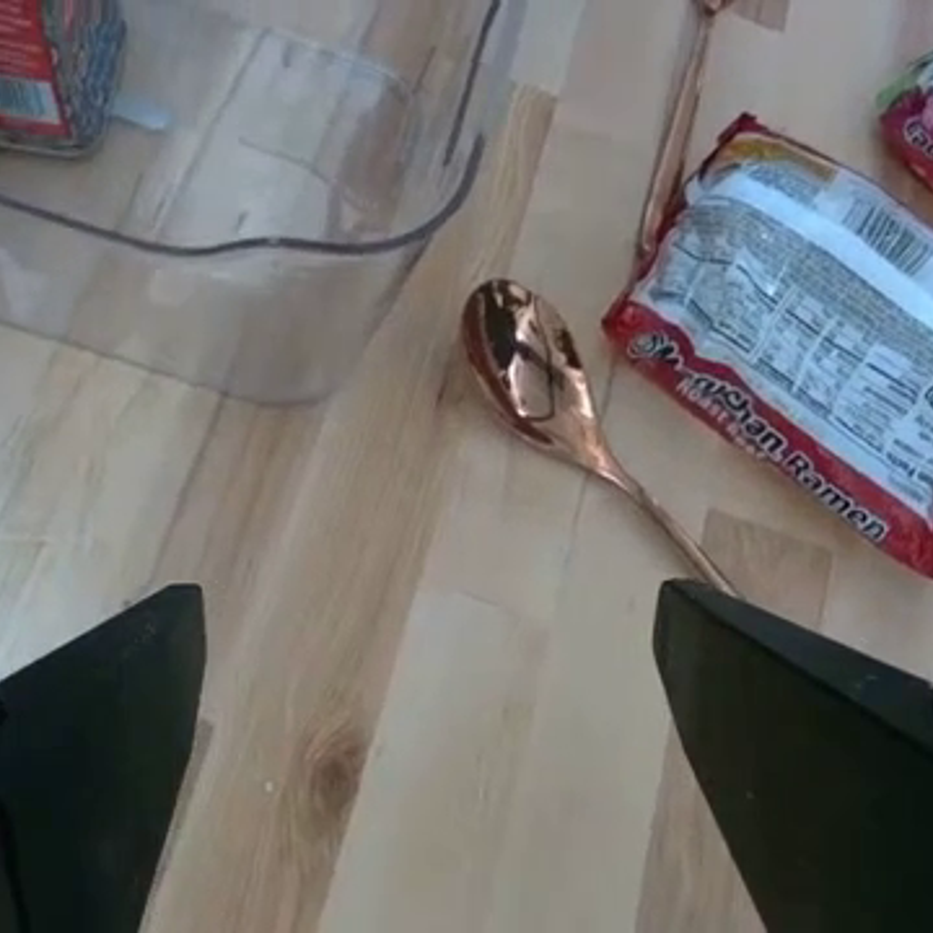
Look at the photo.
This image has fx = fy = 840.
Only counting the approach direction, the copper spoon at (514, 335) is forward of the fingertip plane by 7 inches.
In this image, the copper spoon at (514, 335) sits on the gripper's right.
